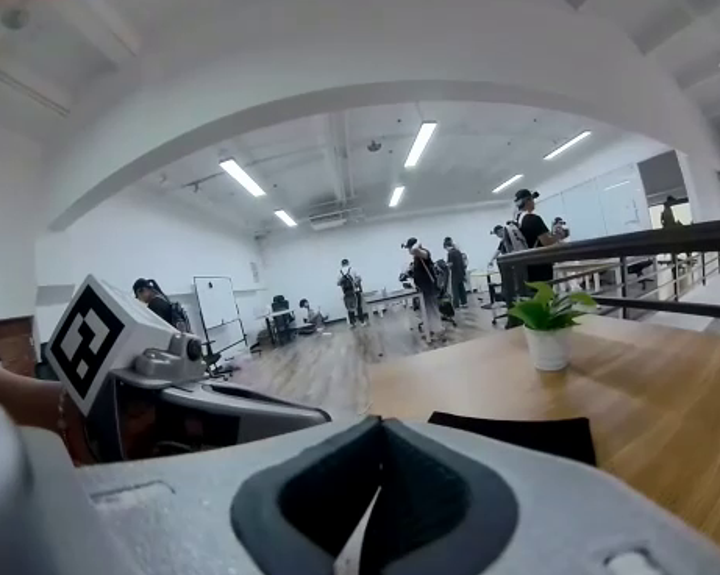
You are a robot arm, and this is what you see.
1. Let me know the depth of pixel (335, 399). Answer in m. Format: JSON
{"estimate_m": 2.14}
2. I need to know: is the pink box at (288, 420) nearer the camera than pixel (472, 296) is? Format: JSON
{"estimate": null}
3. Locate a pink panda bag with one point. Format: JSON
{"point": null}
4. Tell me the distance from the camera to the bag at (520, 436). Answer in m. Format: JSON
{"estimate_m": 0.25}
